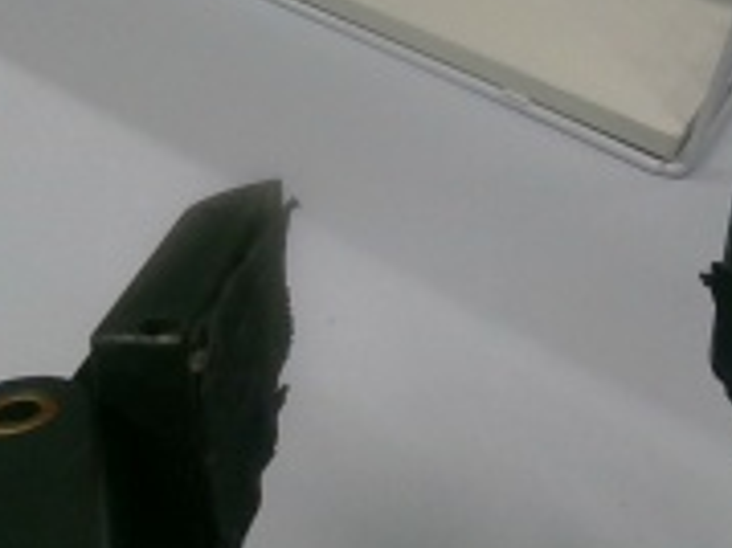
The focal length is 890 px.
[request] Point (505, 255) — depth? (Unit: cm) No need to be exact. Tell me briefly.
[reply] Along the camera's viewing axis, point (505, 255) is 25 centimeters out.
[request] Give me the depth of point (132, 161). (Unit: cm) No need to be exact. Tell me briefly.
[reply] The camera is separated from point (132, 161) by 27 centimeters.
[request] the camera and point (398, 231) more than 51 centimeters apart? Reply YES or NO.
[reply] NO
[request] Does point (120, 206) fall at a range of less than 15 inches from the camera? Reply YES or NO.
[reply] YES
